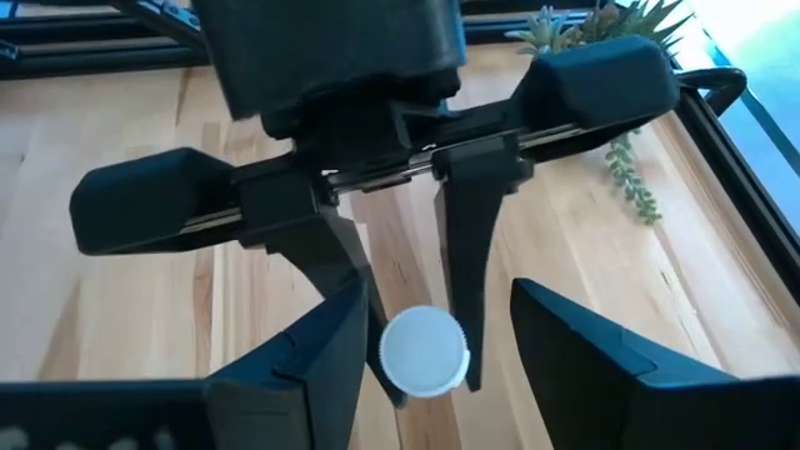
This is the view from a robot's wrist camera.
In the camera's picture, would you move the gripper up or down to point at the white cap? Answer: down
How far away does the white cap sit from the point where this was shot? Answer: approx. 4.8 inches
